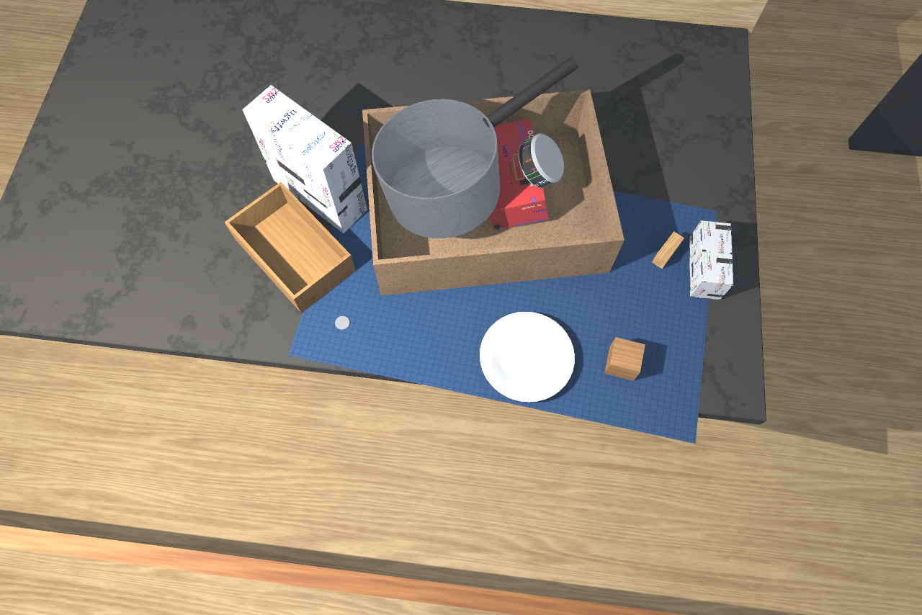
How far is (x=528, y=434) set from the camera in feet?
5.759

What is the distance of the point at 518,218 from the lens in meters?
1.214

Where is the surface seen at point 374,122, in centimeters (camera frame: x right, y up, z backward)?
(-15.3, 32.7, -122.4)

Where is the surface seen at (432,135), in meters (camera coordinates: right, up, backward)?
(-0.049, 0.300, -1.209)

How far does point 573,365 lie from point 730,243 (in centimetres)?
33.8

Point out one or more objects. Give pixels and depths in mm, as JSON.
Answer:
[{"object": "plate", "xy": [526, 356], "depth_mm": 1154}, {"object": "bin", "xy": [291, 246], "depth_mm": 1232}]

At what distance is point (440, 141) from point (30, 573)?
1393mm

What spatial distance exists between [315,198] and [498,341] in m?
0.399

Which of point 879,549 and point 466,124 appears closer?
point 466,124

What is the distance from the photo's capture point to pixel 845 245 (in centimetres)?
196.4

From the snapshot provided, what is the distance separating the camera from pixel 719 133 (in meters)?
1.332

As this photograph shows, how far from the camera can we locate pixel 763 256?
6.399ft

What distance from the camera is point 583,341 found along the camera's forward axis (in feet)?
3.835

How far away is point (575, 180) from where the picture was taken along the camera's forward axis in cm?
128.7

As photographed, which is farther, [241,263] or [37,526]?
[37,526]

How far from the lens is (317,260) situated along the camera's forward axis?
1.222 m

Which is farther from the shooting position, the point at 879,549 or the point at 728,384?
the point at 879,549

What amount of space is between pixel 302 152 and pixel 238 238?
213 millimetres
